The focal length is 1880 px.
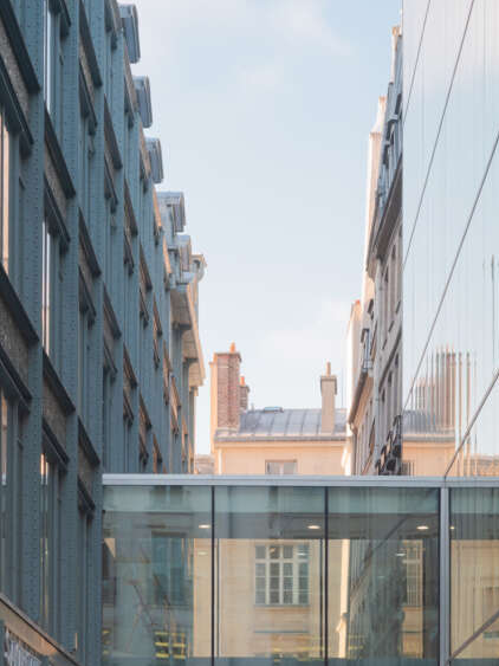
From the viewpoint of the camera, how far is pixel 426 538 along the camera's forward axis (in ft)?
94.6

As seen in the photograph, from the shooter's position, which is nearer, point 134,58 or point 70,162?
point 70,162

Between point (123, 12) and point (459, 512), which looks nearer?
point (459, 512)

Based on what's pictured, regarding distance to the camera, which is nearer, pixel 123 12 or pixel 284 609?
pixel 284 609

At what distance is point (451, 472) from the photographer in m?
27.9

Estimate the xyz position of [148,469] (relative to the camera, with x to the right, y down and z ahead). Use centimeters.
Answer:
(-233, 313, 4328)

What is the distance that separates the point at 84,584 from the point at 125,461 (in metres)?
9.28

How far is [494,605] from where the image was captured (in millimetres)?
23014

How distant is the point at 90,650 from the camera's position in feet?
92.1

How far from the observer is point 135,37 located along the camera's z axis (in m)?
41.1

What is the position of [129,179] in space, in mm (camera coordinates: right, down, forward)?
(-2459, -3146, 38798)

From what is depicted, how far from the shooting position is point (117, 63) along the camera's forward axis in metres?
36.7

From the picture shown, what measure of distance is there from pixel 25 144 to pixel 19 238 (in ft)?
3.83

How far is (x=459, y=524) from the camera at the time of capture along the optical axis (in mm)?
27109

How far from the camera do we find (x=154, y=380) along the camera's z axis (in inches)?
1783

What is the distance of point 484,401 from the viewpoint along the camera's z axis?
77.9 ft

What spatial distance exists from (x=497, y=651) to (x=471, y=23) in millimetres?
8325

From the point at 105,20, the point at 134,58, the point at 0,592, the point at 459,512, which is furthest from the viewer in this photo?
the point at 134,58

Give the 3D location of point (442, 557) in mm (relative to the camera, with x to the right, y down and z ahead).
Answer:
(2943, 3417, 28472)

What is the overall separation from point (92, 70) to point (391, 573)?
9435 mm

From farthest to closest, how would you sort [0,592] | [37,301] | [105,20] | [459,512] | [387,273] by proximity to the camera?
[387,273] > [105,20] > [459,512] > [37,301] > [0,592]

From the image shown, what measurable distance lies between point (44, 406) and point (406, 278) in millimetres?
14170

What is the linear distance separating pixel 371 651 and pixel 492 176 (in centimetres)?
907
